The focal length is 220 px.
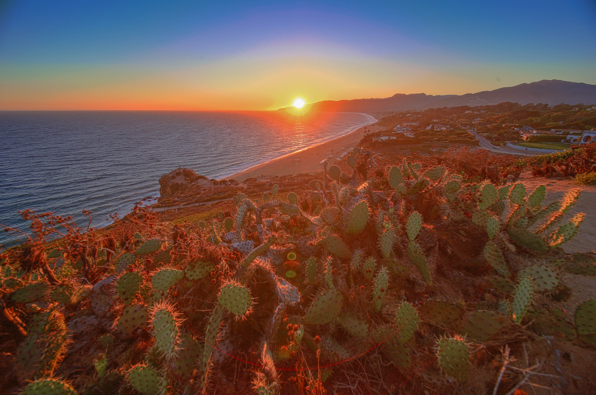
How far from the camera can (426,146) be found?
33156 millimetres

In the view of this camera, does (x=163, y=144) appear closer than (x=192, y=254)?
No

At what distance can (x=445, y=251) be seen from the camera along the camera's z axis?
370cm

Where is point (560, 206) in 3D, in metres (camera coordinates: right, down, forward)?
(5.13, 0.17, 4.38)

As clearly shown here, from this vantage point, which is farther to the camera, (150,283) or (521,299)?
(150,283)

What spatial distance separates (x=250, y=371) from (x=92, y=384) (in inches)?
56.1

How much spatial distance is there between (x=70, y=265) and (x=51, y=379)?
452cm

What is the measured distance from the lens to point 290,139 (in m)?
78.1

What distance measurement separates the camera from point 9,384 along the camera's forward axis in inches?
83.9

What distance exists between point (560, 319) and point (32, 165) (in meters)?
71.7

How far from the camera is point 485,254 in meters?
3.21

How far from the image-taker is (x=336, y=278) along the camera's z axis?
3102mm

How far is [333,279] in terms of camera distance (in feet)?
10.2

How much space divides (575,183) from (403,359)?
1131cm

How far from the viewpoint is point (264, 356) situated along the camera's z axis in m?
2.04

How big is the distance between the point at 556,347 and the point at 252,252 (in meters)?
3.37

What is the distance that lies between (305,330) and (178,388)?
4.37 feet

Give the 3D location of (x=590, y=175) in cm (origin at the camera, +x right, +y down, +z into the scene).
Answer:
(1043, -77, 800)

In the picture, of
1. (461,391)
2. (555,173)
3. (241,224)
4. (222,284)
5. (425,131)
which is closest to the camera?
(461,391)

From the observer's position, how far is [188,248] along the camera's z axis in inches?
130

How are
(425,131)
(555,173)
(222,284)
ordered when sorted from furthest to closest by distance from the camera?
1. (425,131)
2. (555,173)
3. (222,284)

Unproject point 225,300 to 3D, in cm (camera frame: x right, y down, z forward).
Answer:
(-75, 106, 232)

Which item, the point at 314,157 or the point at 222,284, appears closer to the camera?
the point at 222,284
